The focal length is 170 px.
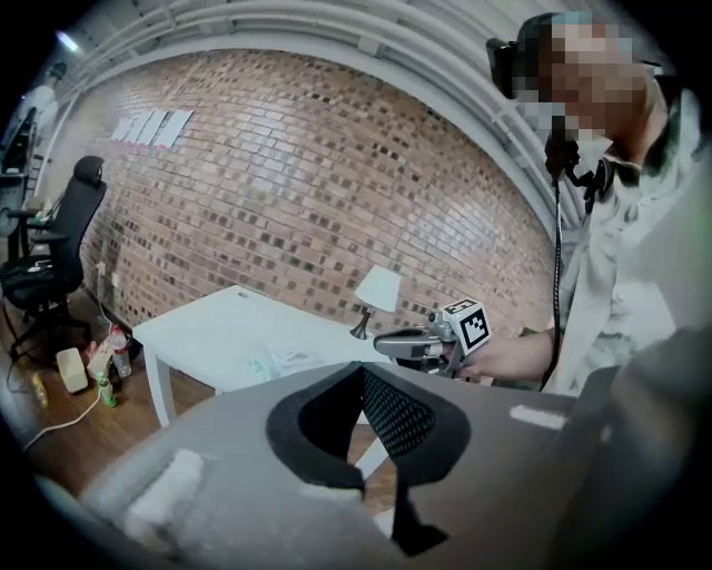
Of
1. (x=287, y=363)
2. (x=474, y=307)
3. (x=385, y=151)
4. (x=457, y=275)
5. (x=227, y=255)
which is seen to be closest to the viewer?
(x=474, y=307)

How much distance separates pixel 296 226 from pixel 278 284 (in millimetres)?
303

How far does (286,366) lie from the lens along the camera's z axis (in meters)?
0.32

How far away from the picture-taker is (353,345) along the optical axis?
2.282ft

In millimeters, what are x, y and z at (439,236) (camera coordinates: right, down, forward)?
(508, -277, 950)

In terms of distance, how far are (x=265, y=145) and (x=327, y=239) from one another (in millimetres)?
624

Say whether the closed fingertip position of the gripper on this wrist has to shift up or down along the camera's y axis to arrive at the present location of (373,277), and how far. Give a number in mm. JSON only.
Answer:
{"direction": "up", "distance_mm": 72}

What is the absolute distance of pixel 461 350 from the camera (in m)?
0.25

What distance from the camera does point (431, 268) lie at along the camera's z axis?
0.97m

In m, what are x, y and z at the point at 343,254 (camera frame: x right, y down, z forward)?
(-0.070, -0.140, 0.848)

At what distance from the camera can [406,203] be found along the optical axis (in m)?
0.88

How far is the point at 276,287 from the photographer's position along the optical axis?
80.1 cm

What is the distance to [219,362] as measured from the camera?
0.30 meters

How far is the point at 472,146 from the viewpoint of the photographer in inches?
35.74

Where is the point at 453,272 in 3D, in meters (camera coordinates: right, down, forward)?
(0.630, -0.063, 1.010)

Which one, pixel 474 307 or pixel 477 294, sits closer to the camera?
pixel 474 307

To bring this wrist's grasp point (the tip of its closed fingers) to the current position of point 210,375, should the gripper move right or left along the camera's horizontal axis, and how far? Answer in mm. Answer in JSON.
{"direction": "left", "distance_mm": 308}

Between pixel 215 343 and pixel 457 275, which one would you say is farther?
pixel 457 275

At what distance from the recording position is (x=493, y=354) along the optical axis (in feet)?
0.81

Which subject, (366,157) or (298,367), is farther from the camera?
(366,157)

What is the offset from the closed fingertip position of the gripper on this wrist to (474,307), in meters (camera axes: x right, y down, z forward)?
(0.201, -0.007, 0.152)

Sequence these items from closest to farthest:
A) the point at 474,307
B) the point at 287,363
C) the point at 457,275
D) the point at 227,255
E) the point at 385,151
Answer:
the point at 474,307 < the point at 287,363 < the point at 227,255 < the point at 385,151 < the point at 457,275

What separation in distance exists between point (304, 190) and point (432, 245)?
2.541 ft

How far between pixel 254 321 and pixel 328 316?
40.8 centimetres

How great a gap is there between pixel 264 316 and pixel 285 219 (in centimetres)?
47.0

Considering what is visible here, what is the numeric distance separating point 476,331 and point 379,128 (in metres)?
1.11

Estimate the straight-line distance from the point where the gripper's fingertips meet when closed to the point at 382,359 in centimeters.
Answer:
63.2
